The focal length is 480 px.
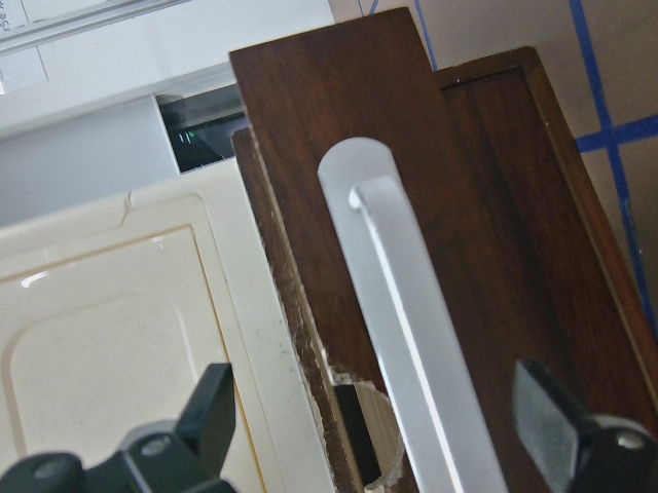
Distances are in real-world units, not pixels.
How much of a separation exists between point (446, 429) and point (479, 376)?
6.5cm

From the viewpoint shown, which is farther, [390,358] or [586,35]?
[586,35]

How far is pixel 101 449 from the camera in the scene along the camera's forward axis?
0.902 feet

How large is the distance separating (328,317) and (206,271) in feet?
0.412

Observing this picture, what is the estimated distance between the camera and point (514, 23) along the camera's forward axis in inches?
13.26

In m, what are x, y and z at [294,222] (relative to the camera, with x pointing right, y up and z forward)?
(-0.017, 0.009, 0.192)

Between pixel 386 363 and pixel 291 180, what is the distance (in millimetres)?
85

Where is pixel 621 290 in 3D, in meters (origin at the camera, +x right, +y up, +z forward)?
(0.135, -0.022, 0.228)

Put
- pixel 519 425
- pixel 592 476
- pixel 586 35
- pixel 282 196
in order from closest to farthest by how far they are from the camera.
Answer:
pixel 592 476, pixel 519 425, pixel 282 196, pixel 586 35

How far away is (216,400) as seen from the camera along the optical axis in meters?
0.125

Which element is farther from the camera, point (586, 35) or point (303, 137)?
point (586, 35)

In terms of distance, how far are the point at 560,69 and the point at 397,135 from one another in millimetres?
164

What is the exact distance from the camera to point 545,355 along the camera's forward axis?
0.212 metres

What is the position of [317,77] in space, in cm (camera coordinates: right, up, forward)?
(-0.9, 7.0, 20.1)

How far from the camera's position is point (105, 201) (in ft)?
0.956

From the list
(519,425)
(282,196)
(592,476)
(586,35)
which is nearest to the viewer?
(592,476)

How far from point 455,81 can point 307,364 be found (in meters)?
0.147

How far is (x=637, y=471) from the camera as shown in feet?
0.295

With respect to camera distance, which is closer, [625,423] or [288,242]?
[625,423]

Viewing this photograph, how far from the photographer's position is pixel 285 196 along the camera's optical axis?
193mm

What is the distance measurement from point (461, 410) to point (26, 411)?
10.14 inches

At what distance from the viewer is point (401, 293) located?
14.6 centimetres

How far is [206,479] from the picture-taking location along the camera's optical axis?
9.1cm
